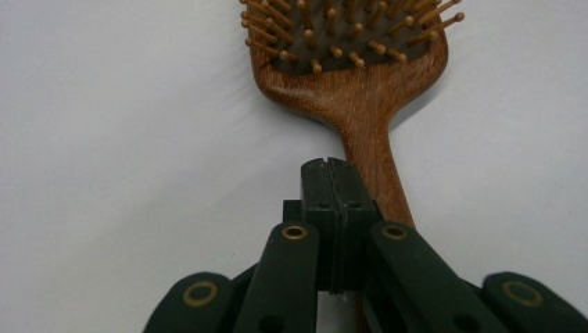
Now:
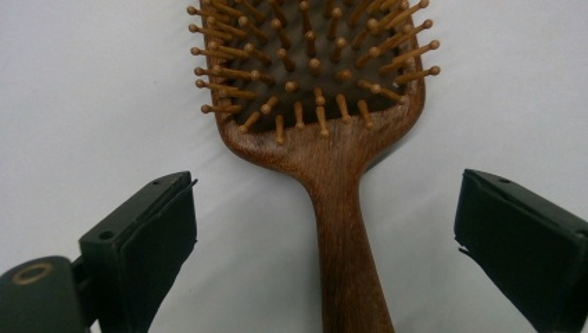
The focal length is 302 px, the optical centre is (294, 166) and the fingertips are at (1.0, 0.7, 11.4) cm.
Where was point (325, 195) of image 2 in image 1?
[357, 130]
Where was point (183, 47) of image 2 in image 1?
[219, 32]
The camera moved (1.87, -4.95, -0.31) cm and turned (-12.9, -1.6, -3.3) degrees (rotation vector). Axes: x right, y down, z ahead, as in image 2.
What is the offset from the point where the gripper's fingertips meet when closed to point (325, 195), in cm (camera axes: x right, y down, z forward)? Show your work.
Match in image 1: (357, 130)
Lens distortion: small
Corrected for the turn = (357, 130) rotated by (12.9, 1.6, 3.3) degrees = (374, 62)
Shift in y = 62 - 195 = -133 px
Pixels from centre = 62 - 166 = -104 px
Depth = (focal length × move down - pixels from centre × move ahead) / shift = (302 × (-4.95) - (-104) × (-0.31)) / (-133) = (-1494.9 - 32.24) / (-133) = -1527.14 / (-133) = 11.5 cm
Right of the camera = (x - centre x) × depth / focal length = (325 - 294) × 11.5 / 302 = 1.2 cm
Down from the camera = (y - centre y) × depth / focal length = (195 - 166) × 11.5 / 302 = 1.1 cm
From the fingertips = (right, down, depth) - fingertips = (1.2, 1.1, 11.5) - (1.0, 0.7, 11.4) = (0.2, 0.4, 0.1) cm
Between the fingers? yes
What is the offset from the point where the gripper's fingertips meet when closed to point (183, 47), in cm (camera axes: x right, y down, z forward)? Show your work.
Match in image 1: (219, 32)
Lens distortion: small
Corrected for the turn = (219, 32) rotated by (12.9, 1.6, 3.3) degrees = (229, -64)
Shift in y = -64 - 47 = -111 px
Pixels from centre = -64 - 166 = -230 px
Depth = (focal length × move down - pixels from centre × move ahead) / shift = (302 × (-4.95) - (-230) × (-0.31)) / (-111) = (-1494.9 - 71.3) / (-111) = -1566.2 / (-111) = 14.1 cm
Right of the camera = (x - centre x) × depth / focal length = (183 - 294) × 14.1 / 302 = -5.2 cm
Down from the camera = (y - centre y) × depth / focal length = (47 - 166) × 14.1 / 302 = -5.6 cm
From the fingertips = (right, down, depth) - fingertips = (-5.2, -5.6, 14.1) - (1.0, 0.7, 11.4) = (-6.2, -6.3, 2.7) cm
Between the fingers? no
